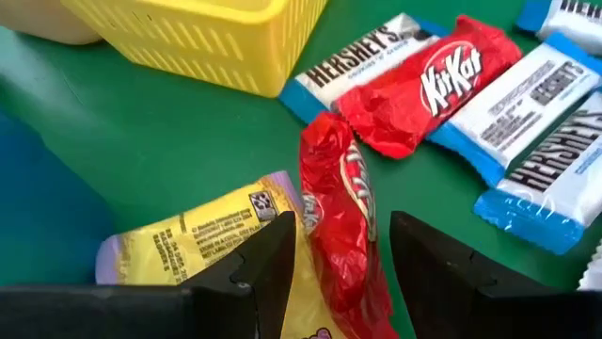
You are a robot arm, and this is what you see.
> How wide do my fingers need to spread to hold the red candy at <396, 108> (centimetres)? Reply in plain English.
It's about 3.2 centimetres across.
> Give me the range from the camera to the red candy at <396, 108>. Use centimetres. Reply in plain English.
12.8 centimetres from the camera.
